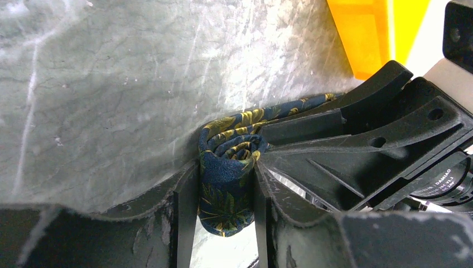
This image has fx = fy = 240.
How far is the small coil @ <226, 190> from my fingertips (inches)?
0.9in
